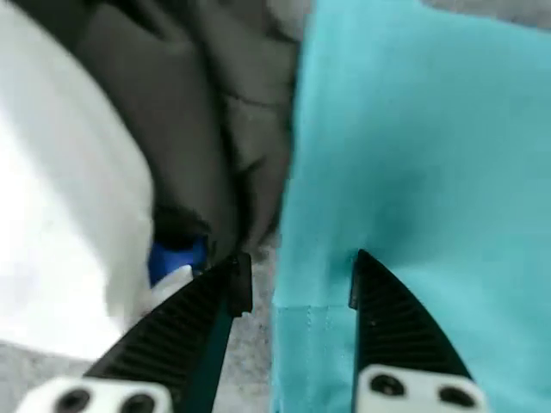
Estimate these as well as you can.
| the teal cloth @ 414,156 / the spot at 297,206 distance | 1.5 inches |
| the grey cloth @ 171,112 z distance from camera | 4.3 inches |
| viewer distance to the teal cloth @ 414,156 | 4.6 inches |
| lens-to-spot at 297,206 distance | 4.8 inches |
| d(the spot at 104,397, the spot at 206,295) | 1.6 inches |
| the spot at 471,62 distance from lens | 4.2 inches |
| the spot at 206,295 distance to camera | 4.3 inches |
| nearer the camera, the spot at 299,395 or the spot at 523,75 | the spot at 523,75 |
